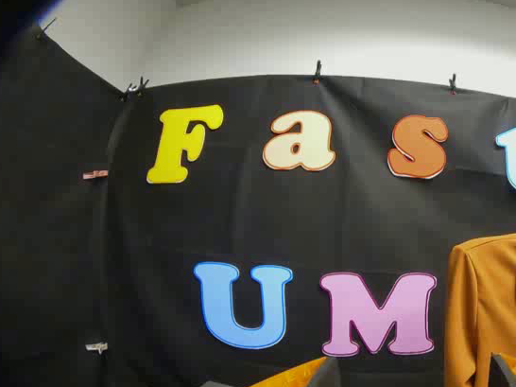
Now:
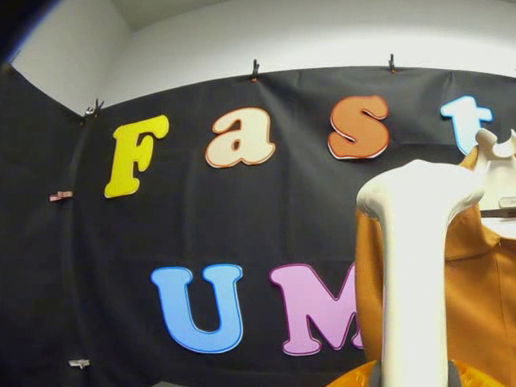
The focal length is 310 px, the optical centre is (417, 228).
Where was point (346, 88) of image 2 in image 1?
[408, 104]
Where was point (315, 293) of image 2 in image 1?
[361, 301]
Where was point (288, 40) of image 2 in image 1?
[350, 40]
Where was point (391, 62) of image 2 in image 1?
[453, 82]
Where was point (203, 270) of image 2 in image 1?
[251, 269]
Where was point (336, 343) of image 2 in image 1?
[374, 347]
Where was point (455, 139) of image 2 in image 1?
[506, 170]
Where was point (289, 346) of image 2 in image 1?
[329, 347]
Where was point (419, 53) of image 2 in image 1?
[479, 74]
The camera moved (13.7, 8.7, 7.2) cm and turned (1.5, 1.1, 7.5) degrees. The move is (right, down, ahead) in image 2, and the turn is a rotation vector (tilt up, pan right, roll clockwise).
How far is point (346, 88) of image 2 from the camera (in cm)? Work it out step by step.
In image 1: (408, 104)
Lens distortion: too large to triangulate
Depth by eye ≈ 97.0 cm
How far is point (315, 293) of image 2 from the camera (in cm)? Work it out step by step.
In image 1: (361, 301)
Lens distortion: too large to triangulate
Depth by eye ≈ 82.3 cm
